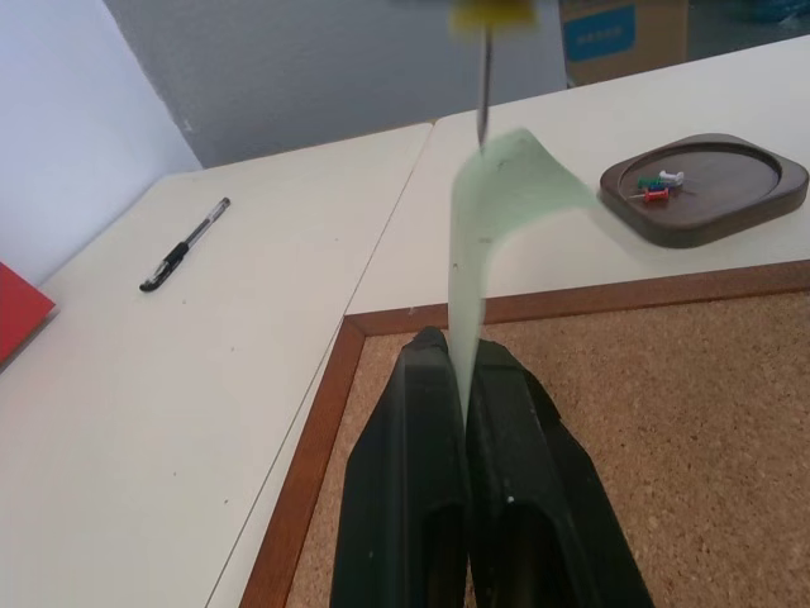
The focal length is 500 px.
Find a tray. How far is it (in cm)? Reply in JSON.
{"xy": [709, 190], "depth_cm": 28.0}
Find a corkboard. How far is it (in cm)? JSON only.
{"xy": [709, 432], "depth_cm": 17.5}
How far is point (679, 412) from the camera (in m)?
0.184
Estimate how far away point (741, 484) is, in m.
0.159
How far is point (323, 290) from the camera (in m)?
0.345
